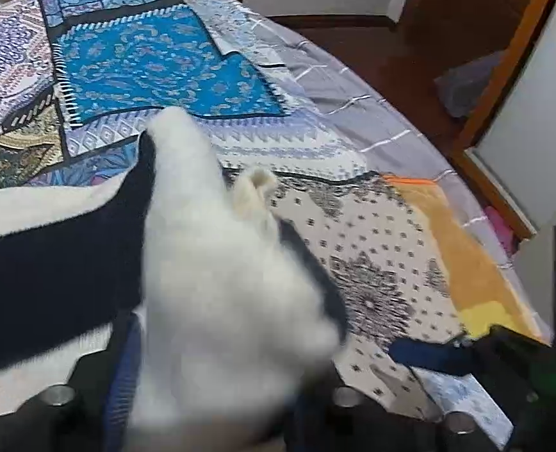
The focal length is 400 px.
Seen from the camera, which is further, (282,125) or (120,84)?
(282,125)

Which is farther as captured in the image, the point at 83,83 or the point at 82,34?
the point at 82,34

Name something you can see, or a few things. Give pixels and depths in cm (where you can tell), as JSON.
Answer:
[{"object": "patchwork bedspread", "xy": [138, 66], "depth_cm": 47.1}, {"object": "white-and-navy striped garment", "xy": [49, 272]}]

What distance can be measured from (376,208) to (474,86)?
56.07 inches

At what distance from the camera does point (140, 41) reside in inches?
19.76

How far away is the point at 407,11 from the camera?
1.98 m

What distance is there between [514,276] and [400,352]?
1.238 feet

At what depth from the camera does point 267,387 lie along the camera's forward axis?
0.09 m

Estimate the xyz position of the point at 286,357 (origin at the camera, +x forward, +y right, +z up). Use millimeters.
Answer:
(93, 3, -32)

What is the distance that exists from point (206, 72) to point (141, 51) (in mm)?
101

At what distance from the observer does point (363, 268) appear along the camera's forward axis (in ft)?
1.23

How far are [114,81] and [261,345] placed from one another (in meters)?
0.41

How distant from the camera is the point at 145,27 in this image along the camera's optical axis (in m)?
0.51

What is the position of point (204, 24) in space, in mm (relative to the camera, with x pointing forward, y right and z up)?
(524, -99, 300)

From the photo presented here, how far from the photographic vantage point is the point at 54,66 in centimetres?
42.6

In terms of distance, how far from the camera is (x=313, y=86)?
0.57 meters

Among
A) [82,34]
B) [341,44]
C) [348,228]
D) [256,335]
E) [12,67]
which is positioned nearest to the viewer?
[256,335]

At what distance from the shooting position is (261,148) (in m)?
0.42
